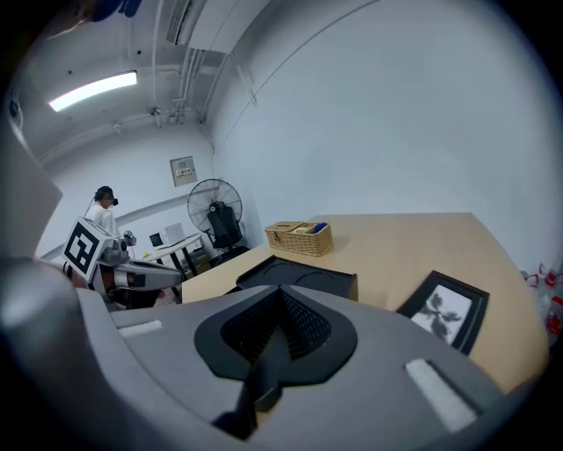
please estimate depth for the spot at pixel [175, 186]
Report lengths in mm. 2069 mm.
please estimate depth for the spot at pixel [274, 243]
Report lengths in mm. 630 mm.
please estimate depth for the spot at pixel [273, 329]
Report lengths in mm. 88 mm.
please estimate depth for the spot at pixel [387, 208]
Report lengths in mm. 656 mm.
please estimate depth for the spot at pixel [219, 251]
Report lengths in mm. 2535 mm.
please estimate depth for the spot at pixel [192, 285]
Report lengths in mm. 448 mm.
